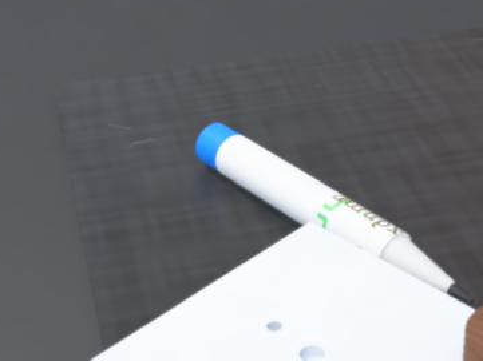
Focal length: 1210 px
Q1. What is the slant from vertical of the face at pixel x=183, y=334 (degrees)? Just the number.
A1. 90

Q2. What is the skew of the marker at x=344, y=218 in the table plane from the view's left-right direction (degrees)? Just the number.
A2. 50

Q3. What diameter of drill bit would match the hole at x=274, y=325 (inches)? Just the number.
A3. 0.2

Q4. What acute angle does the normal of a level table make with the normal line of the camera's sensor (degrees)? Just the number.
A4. 57

